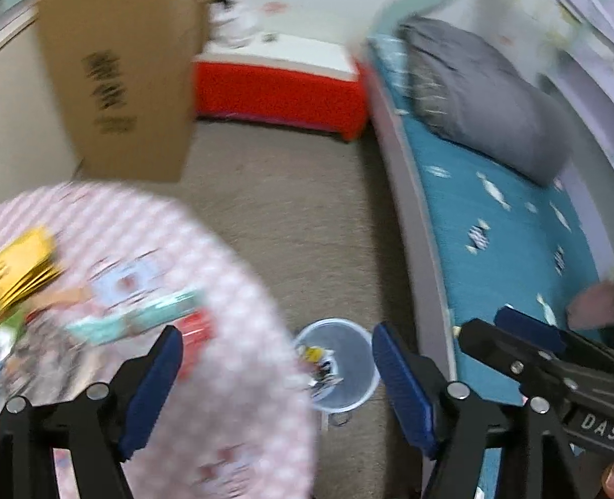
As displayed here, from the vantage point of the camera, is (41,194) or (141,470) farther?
(41,194)

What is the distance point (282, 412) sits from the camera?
0.262 m

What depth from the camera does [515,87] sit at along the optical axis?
3.126 feet

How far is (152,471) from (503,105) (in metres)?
1.363

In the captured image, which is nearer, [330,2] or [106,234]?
[106,234]

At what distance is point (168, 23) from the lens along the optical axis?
583 mm

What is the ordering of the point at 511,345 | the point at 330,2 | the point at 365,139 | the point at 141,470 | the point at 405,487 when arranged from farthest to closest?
the point at 365,139
the point at 330,2
the point at 405,487
the point at 141,470
the point at 511,345

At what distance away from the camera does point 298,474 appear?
23.6 cm

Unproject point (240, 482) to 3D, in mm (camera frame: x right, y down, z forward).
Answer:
(-55, 215, 221)

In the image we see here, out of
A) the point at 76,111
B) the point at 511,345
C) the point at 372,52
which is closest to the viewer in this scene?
the point at 511,345

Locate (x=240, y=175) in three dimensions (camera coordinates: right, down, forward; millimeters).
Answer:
(-278, -313, 1254)

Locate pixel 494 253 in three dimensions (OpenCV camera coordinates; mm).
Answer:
(597, 12, 848)

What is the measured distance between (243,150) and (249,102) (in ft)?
0.735

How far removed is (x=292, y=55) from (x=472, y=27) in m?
1.000

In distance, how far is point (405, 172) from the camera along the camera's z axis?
3.251 feet

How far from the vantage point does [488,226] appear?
2.947 ft

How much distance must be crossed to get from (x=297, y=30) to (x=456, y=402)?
1.614m

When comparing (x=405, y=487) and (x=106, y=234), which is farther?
(x=405, y=487)

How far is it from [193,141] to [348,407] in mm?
1228

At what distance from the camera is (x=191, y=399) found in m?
0.247

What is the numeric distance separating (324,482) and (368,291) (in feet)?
2.342

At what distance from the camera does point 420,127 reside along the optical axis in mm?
1033

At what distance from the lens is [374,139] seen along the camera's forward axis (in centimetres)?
158.5
